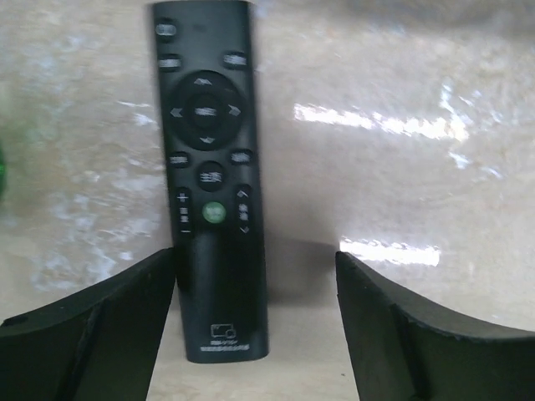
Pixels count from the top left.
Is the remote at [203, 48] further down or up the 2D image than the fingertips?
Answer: Up
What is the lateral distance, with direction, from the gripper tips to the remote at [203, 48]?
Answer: 1.7 cm to the left
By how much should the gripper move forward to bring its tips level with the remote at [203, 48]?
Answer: About 4.2 cm
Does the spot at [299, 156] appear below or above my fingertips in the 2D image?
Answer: Above
